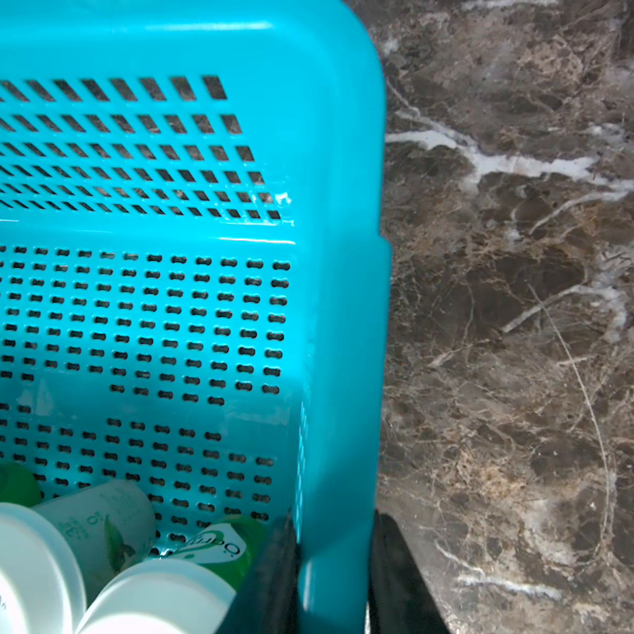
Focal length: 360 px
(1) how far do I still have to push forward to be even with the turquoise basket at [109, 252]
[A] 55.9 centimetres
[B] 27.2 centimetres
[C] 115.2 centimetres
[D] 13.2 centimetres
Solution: D
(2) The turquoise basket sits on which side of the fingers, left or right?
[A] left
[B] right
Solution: A
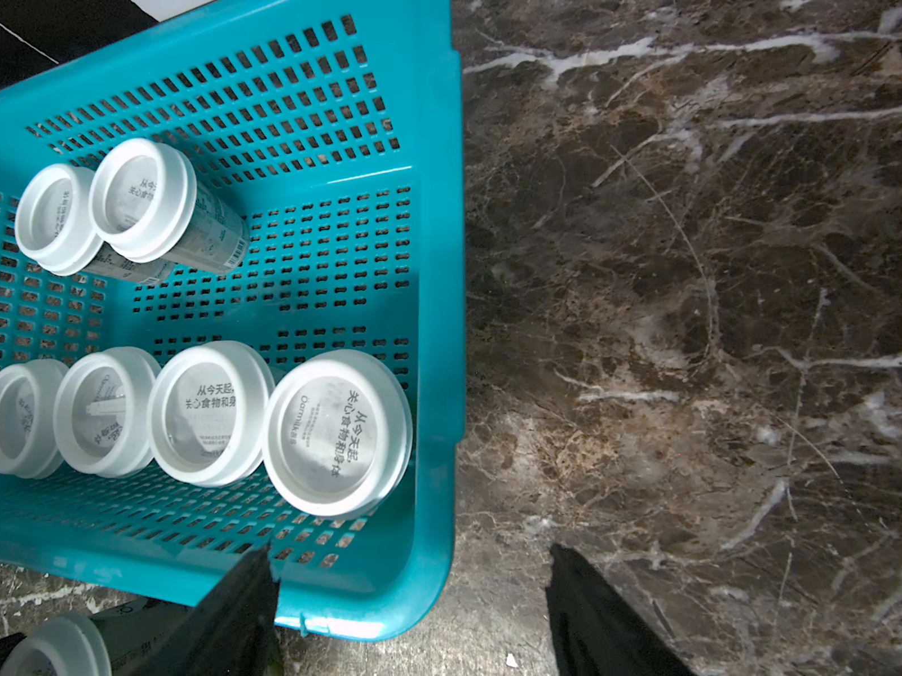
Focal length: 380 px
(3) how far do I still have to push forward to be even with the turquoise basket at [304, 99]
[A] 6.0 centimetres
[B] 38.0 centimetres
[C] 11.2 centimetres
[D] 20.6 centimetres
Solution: D
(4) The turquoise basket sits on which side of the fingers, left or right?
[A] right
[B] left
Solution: B
